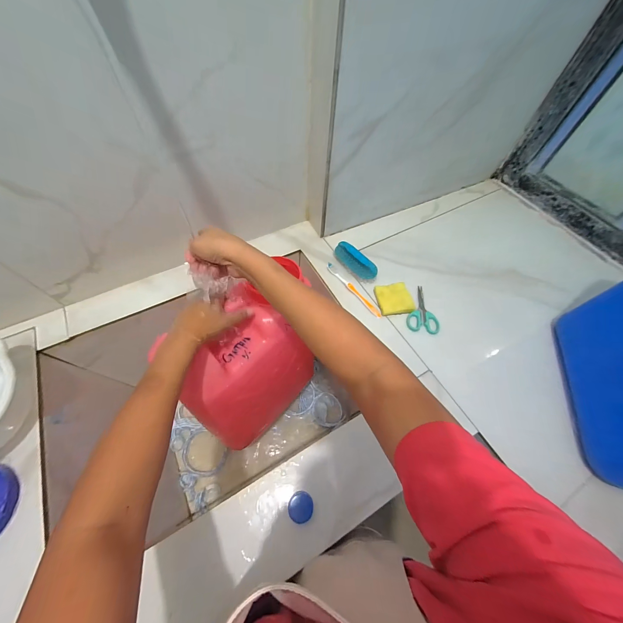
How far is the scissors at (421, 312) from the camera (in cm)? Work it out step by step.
Edges: (417, 287), (439, 331)
Real span parallel to the image plane ≈ 11.0 cm
Span in the image = √((439 - 417)² + (331 - 287)²) = 49 px
Focal length ≈ 260 px
Distance from the camera = focal length × real span / span in the image = 260 × 11.0 / 49 = 58.4 cm
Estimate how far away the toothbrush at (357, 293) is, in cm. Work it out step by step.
Edges: (327, 263), (381, 316)
Real span parallel to the image plane ≈ 17.4 cm
Span in the image = √((381 - 327)² + (316 - 263)²) = 76 px
Distance from the camera = focal length × real span / span in the image = 260 × 17.4 / 76 = 59.5 cm
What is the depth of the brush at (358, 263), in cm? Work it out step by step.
Edges: (336, 246), (375, 278)
Real span parallel to the image plane ≈ 12.2 cm
Span in the image = √((375 - 336)² + (278 - 246)²) = 50 px
Distance from the camera = focal length × real span / span in the image = 260 × 12.2 / 50 = 63.4 cm
